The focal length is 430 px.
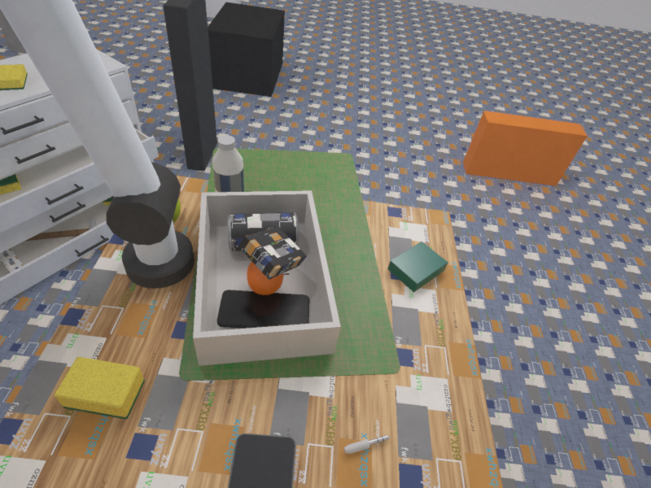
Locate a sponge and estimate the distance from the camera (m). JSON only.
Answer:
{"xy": [100, 387], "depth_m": 0.547}

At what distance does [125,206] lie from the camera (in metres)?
0.588

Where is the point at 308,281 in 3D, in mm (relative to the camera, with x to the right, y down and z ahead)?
(-30, 66, 747)

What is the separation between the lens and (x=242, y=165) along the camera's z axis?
2.637 ft

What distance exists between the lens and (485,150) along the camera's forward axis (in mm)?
2251

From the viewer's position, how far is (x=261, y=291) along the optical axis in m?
0.679

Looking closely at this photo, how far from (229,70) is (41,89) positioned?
1353mm

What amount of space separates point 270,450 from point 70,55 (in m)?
0.514

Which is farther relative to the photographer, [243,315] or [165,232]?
[243,315]

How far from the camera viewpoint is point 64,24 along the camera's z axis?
44.4cm

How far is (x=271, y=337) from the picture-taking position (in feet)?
1.960

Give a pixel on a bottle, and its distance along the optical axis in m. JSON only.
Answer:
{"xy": [228, 167], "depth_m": 0.783}

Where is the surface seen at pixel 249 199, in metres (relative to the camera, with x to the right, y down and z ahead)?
(-0.139, -0.081, 0.787)

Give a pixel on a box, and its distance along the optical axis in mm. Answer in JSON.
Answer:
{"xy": [272, 251], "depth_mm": 657}

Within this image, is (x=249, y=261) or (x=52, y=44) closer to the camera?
(x=52, y=44)

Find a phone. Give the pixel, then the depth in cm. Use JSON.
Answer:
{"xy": [262, 309], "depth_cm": 68.7}

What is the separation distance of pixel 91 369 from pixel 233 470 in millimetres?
227

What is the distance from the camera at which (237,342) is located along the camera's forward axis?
591 mm

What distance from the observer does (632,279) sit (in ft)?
6.348

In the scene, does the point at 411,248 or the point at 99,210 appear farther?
the point at 99,210

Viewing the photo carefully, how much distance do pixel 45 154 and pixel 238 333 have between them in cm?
135.3
